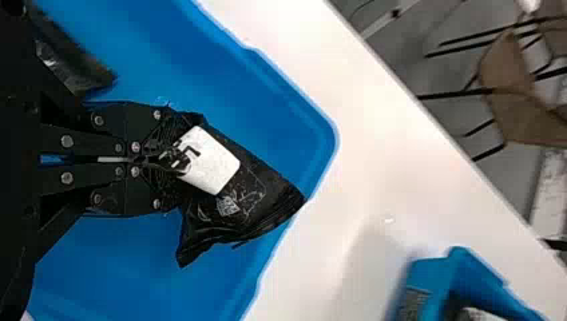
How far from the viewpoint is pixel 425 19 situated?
174.3cm

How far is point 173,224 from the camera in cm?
27.7

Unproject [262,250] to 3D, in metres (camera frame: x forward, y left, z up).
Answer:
(0.243, 0.018, -0.077)

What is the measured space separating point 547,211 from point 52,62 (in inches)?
115.55

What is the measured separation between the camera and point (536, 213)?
2081 millimetres

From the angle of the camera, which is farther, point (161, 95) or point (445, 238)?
point (445, 238)

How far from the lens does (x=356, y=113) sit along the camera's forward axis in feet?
1.309

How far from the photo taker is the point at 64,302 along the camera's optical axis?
0.746 feet

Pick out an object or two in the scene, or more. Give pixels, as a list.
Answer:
- black packet (257,191)

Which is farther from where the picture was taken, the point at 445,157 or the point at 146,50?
the point at 445,157

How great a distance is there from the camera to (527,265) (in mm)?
559

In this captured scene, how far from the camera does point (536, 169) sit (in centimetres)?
215.1

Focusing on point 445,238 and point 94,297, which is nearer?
point 94,297

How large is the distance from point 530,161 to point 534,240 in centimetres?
203.7

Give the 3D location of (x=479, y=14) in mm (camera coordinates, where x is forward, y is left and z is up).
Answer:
(2027, -1383, 1030)

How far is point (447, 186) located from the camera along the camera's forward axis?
471 millimetres

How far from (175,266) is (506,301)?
17.56 inches

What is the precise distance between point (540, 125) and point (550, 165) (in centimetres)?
141.9
